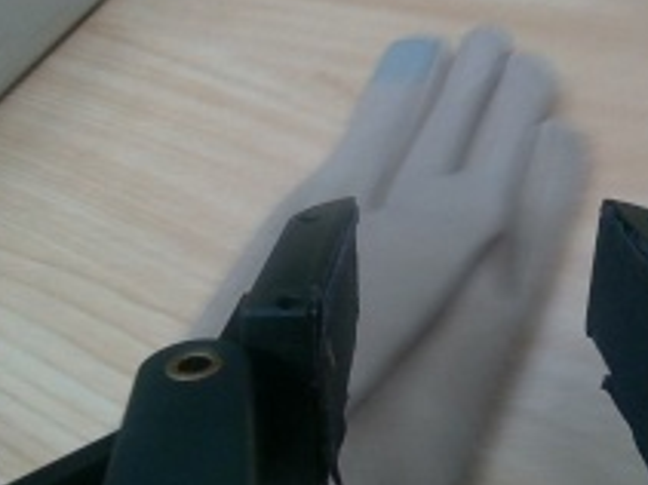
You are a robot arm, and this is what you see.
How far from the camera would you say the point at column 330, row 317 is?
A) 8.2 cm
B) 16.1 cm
A
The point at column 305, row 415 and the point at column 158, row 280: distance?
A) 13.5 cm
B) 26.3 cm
A
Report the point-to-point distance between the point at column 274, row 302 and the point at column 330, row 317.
0.8 cm
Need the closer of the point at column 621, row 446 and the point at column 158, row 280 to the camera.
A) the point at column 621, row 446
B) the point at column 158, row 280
A
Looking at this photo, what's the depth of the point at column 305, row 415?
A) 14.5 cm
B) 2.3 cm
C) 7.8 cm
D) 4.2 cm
C
